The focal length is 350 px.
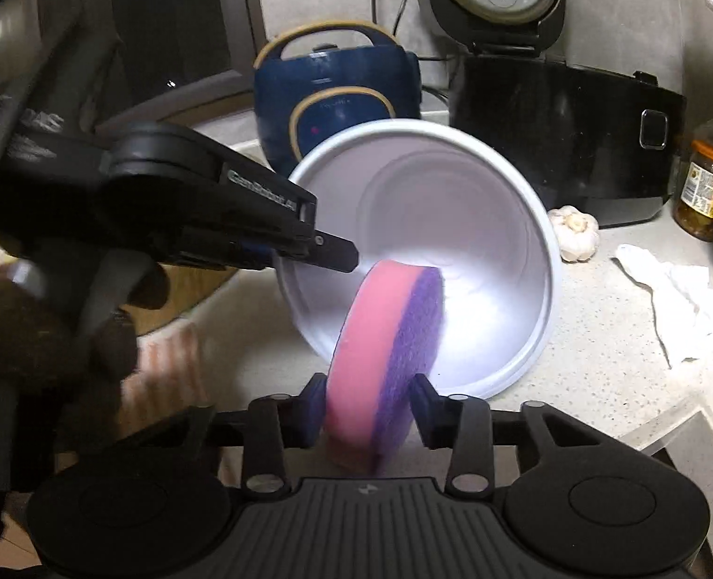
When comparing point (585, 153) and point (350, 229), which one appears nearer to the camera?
point (350, 229)

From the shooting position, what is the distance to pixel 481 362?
0.183 m

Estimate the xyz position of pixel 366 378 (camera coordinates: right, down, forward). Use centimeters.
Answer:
(0.3, 2.9, 11.0)

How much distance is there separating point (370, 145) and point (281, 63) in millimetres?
261

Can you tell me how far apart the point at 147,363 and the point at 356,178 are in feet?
0.675

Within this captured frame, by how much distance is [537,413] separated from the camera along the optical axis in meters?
0.078

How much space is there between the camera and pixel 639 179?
0.823 ft

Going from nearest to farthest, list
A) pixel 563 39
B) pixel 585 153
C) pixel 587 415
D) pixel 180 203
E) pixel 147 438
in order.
pixel 147 438 → pixel 180 203 → pixel 587 415 → pixel 585 153 → pixel 563 39

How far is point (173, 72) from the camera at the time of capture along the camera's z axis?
528 mm

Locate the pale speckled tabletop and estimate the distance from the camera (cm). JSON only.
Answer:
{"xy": [574, 357], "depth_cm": 19.0}

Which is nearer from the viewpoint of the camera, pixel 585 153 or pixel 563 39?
pixel 585 153

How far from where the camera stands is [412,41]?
481 millimetres

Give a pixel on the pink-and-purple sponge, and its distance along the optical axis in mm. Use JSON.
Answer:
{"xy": [387, 357], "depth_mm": 112}

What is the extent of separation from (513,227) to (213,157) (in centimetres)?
14.6

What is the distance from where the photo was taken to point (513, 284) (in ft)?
0.590

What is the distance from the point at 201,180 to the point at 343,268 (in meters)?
0.102

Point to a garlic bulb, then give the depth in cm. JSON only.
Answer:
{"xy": [574, 226], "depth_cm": 25.4}

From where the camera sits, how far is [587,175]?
0.260m

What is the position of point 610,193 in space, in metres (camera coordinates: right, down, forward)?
(0.247, -0.097, 0.264)

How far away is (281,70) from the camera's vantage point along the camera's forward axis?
32.8cm
